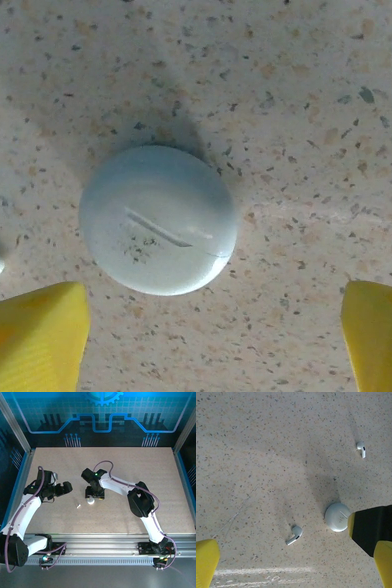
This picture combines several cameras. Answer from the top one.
1. Looking at this frame, how far are the fingertips from the charging case near (159, 219)?
2.9 cm
